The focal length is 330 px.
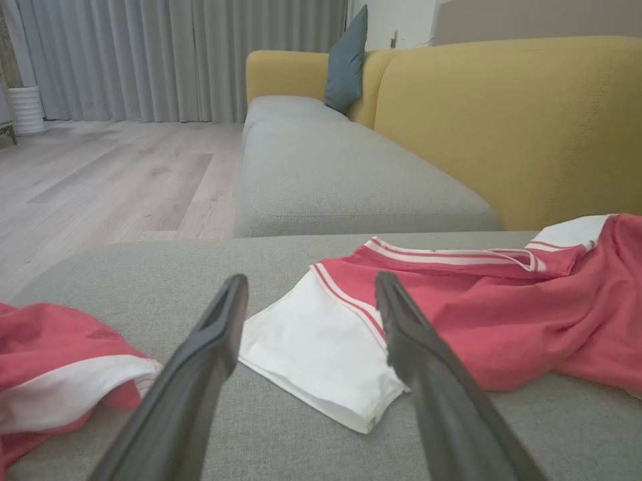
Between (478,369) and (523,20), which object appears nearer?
(478,369)

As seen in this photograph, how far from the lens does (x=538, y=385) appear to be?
0.241 metres

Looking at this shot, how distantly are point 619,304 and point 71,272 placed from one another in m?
0.548

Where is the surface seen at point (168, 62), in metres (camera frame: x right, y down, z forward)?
(-1.491, -1.742, 3.162)

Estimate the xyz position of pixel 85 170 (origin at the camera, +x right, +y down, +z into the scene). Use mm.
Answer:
(-1352, -403, 1815)

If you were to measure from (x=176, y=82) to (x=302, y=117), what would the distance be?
2.373 m

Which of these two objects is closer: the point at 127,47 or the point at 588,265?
the point at 588,265

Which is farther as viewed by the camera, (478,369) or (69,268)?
(69,268)

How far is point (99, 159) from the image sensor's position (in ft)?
6.640

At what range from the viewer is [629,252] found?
0.326m

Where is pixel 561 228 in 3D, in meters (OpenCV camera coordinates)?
(0.276, -0.013, 0.378)

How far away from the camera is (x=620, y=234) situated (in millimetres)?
338

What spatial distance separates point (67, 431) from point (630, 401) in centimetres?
39.2

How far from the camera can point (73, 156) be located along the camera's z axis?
6.787 ft

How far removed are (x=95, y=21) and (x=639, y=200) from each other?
157.70 inches

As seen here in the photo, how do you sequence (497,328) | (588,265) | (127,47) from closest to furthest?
(497,328) → (588,265) → (127,47)

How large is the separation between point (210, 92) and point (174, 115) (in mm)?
444

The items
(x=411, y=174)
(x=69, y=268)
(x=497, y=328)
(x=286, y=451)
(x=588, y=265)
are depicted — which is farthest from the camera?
(x=411, y=174)

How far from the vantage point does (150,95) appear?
128.30 inches

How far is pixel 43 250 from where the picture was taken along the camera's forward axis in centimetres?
105.8

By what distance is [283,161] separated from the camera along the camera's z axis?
839 mm

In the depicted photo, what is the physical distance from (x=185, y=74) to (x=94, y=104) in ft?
3.183

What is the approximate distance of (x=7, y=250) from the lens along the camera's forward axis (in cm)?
104.1
